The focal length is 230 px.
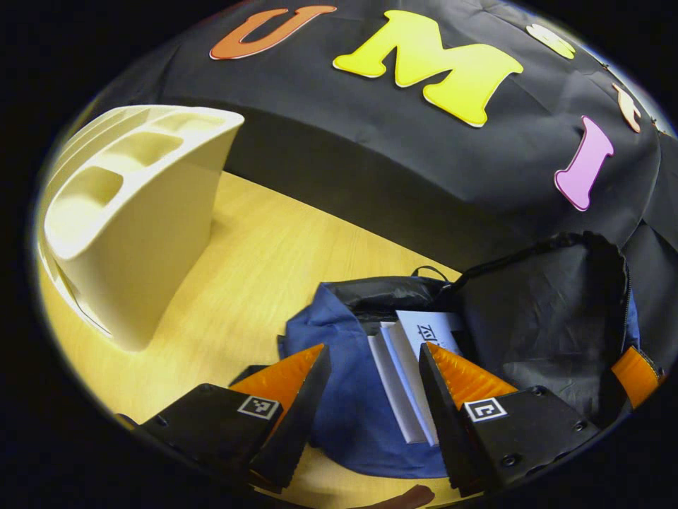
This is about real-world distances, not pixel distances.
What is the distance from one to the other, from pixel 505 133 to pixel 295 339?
52.7cm

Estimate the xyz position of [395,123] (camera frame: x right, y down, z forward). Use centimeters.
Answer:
(9.3, -28.2, 34.5)

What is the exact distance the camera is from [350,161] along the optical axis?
0.400 m

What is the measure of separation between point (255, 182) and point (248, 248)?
0.241 m

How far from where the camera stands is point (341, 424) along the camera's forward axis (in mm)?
139

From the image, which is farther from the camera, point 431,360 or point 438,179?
point 438,179

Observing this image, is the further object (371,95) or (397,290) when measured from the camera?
(371,95)

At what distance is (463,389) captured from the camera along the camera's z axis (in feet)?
0.243

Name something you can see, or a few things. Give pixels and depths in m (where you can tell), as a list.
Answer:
- table (258, 268): 0.280 m
- bookshelf (139, 212)
- schoolbag (351, 395): 0.166 m

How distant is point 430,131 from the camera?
1.108 ft

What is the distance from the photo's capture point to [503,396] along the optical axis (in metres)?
0.054

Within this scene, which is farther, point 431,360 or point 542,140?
point 542,140

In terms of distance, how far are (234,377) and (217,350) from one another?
0.032 m

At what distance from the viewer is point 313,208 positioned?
477 mm

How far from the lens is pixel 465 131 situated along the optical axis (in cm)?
31.8

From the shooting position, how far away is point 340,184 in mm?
433

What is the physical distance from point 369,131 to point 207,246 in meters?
0.353

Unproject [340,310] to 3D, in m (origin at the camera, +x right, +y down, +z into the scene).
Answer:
(0.000, 0.065, 0.224)
